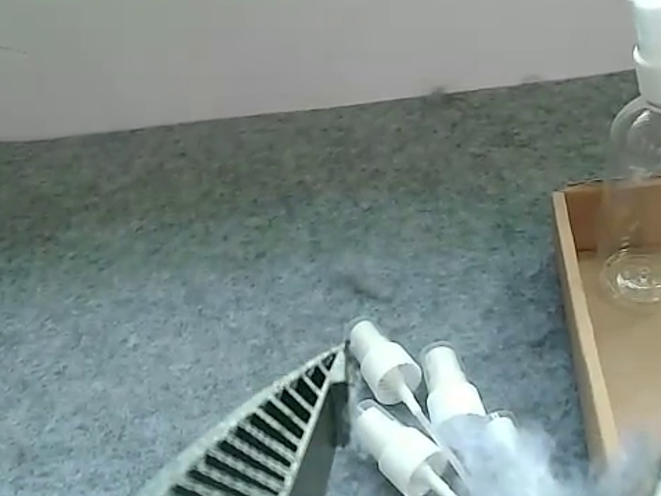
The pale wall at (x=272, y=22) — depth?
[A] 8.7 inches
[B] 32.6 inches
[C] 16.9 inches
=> [C]
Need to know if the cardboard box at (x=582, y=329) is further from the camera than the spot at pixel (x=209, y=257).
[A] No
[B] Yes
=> [A]
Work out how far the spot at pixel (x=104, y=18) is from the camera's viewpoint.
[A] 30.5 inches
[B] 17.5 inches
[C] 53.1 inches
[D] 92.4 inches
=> [B]
